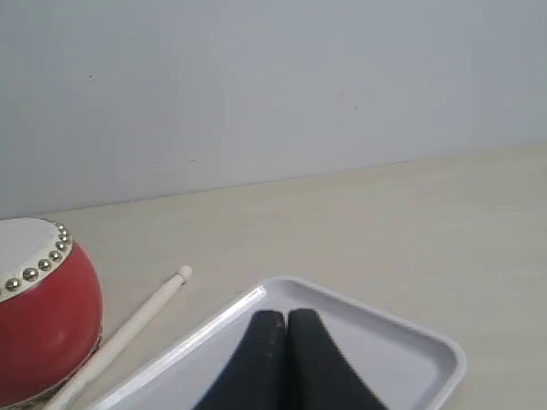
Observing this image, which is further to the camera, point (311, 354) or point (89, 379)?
point (89, 379)

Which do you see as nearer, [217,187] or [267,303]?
[267,303]

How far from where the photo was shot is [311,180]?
26.87 inches

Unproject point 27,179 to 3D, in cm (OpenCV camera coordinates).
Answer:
(-29.6, -3.1, 68.6)

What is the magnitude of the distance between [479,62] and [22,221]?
1.614 ft

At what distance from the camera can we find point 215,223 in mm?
622

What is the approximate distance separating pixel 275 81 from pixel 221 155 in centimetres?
11.2

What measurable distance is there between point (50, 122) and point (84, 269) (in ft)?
0.911

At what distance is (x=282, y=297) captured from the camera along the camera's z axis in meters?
0.483

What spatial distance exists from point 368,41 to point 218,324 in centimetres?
34.6

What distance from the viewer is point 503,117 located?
0.658 m

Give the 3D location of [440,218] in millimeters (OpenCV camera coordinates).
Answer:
(167, 13, 561)

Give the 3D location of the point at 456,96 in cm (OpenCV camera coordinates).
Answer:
(21.0, -12.5, 64.3)

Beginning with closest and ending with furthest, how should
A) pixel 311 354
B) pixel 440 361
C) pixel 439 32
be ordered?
pixel 311 354, pixel 440 361, pixel 439 32

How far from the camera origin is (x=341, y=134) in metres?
0.664

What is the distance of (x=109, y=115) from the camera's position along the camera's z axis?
0.646 metres

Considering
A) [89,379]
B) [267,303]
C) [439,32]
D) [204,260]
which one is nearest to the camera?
[89,379]

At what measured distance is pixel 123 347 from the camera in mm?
459

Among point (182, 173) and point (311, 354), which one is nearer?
point (311, 354)

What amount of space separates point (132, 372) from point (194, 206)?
0.267 m

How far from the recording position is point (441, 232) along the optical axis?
0.538 meters

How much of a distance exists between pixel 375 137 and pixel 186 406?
1.299 ft

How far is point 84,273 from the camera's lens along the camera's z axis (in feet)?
1.432
